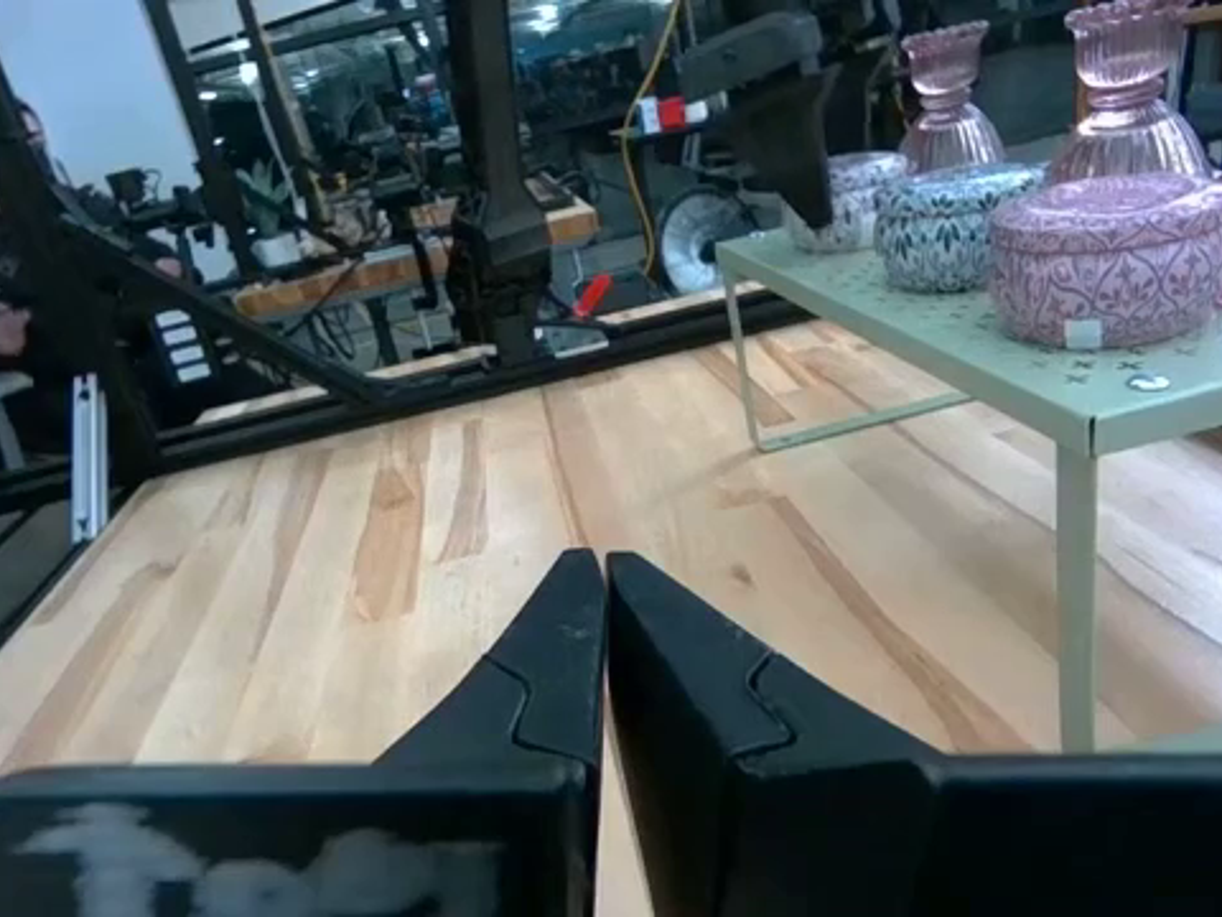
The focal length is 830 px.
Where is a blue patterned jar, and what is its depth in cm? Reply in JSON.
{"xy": [935, 207], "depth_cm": 30.6}
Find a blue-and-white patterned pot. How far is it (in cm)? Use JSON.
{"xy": [861, 169], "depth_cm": 41.5}
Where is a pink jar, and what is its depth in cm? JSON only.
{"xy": [1111, 243], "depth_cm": 22.5}
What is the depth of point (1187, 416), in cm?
21.2
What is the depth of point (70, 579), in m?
0.60
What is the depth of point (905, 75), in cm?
46.0
